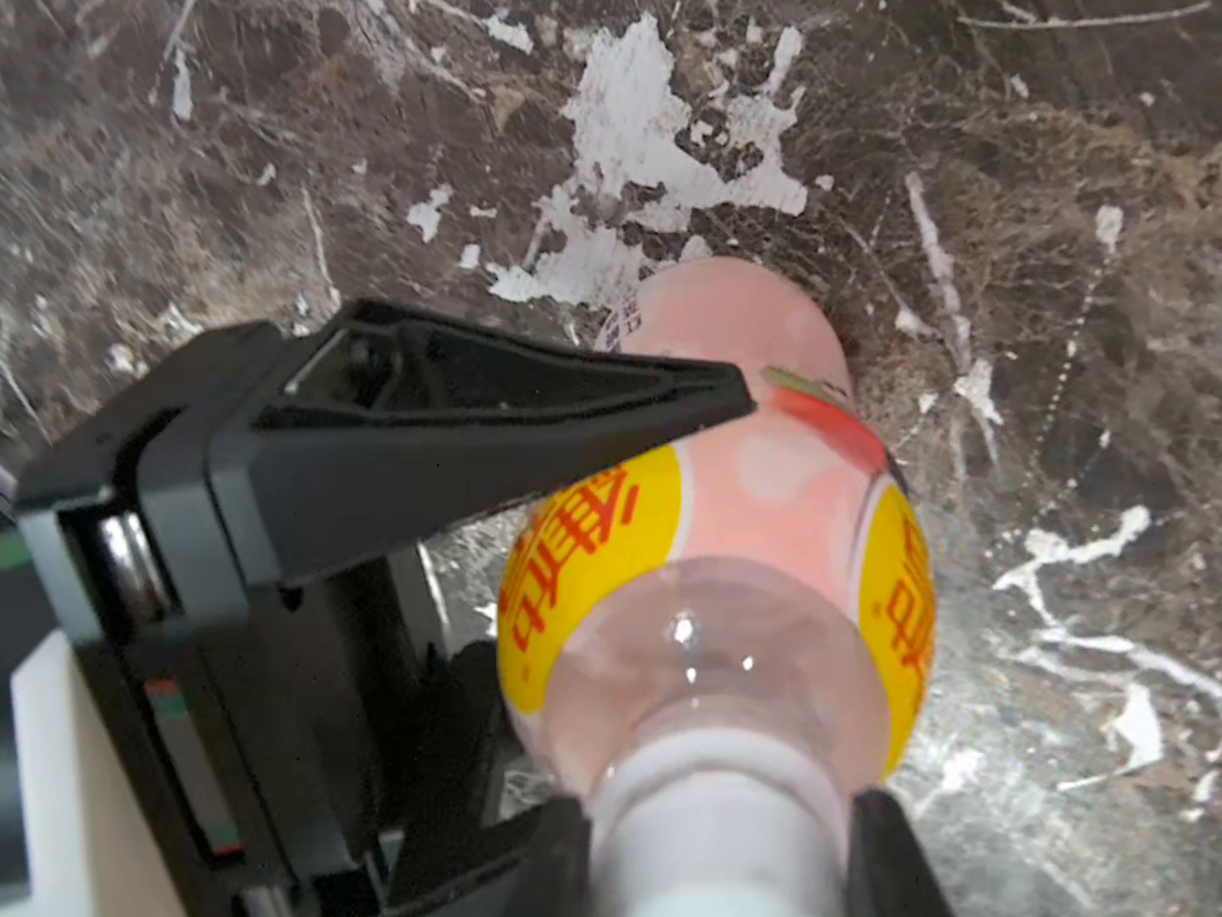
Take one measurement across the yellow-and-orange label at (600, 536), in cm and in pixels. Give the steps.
Physical size: about 4.1 cm
Endpoints: (498, 656), (674, 452)
Size in pixels = sqrt((674 - 498)^2 + (656 - 452)^2) = 269 px
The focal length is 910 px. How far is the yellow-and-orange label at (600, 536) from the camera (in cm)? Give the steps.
Distance from the camera = focal length * physical size / size in pixels = 910 * 4.1 / 269 = 13.9 cm
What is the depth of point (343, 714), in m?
0.15
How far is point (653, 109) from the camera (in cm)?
30.9
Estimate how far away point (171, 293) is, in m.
0.39
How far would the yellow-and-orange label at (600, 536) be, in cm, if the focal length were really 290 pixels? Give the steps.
Distance from the camera = focal length * physical size / size in pixels = 290 * 4.1 / 269 = 4.4 cm
